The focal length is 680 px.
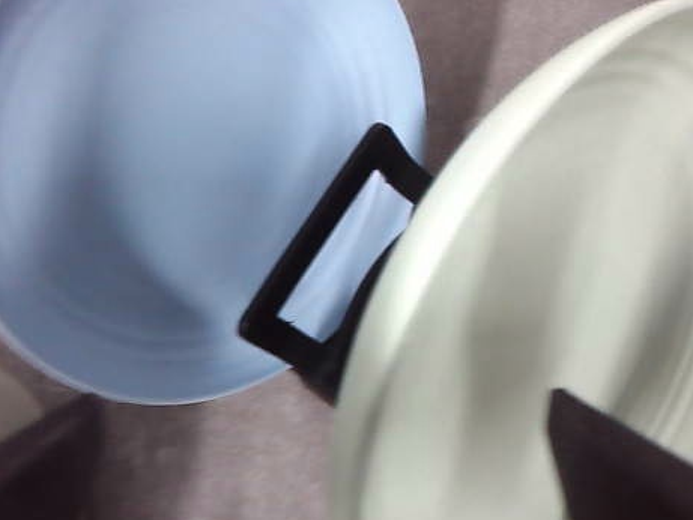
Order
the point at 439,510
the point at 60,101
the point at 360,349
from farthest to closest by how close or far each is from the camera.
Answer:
1. the point at 60,101
2. the point at 439,510
3. the point at 360,349

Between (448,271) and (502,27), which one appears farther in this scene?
(502,27)

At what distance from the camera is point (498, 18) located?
36.6 centimetres

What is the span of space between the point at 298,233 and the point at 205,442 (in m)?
0.135

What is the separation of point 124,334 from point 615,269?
0.603 ft

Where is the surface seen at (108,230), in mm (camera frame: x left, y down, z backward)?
(93, -11, -263)

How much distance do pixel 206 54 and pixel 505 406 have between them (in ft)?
0.578

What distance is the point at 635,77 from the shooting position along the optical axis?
159 mm

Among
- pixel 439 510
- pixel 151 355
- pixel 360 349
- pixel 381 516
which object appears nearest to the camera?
pixel 360 349

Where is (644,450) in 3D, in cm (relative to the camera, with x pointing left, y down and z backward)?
(-4.4, 2.8, -10.2)

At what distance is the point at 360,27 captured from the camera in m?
0.286

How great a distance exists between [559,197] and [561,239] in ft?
0.044

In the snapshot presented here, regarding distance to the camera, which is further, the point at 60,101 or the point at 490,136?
the point at 60,101

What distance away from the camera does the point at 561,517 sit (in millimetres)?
111

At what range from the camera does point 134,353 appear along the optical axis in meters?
0.274

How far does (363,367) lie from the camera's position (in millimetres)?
119

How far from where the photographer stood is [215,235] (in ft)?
0.965

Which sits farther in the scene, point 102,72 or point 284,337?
point 284,337

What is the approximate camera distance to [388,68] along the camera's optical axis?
0.296m

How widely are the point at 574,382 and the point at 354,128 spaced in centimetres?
15.2

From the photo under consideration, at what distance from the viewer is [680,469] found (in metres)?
0.096

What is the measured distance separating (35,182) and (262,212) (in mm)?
97

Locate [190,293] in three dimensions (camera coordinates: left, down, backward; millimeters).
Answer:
(68, 15, -294)
